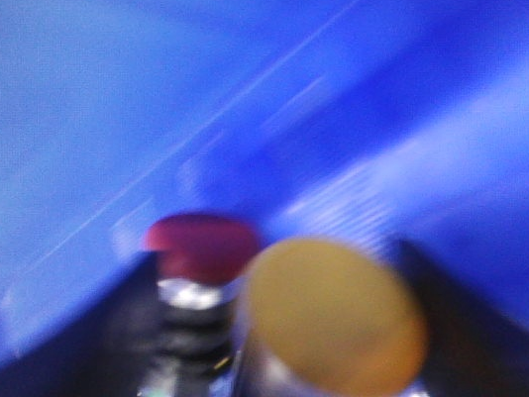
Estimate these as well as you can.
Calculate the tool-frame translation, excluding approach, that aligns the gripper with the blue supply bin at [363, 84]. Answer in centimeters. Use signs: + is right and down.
[2.6, -3.6]
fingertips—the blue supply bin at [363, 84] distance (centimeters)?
6.7
